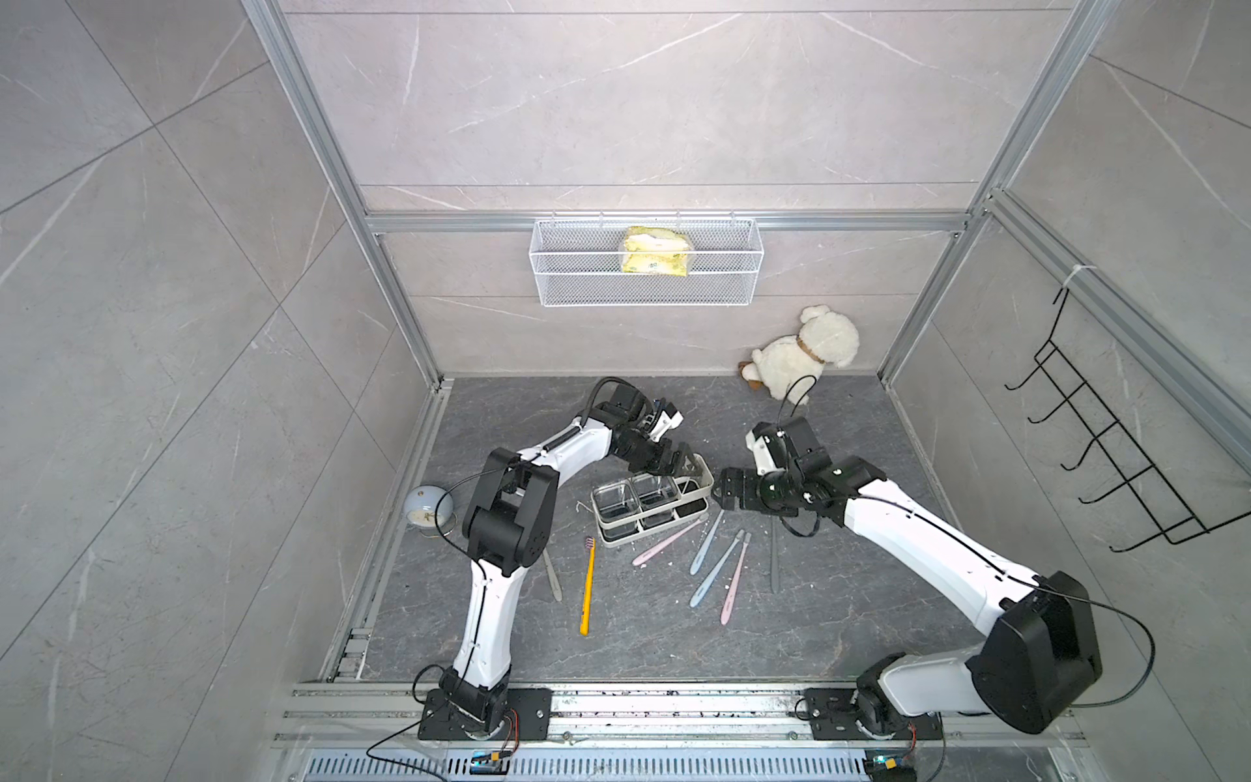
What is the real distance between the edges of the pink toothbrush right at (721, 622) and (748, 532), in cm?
17.8
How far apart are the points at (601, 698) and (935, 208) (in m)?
1.096
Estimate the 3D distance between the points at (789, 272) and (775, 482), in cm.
55.5
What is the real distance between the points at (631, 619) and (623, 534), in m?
0.156
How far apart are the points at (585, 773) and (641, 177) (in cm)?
99.6
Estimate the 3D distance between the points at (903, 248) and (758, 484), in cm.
65.2
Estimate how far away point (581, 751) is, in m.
0.723
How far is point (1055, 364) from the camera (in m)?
0.774
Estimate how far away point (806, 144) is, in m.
0.839
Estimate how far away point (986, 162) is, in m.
0.868
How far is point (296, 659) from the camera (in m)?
0.785
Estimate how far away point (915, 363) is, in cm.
120.1
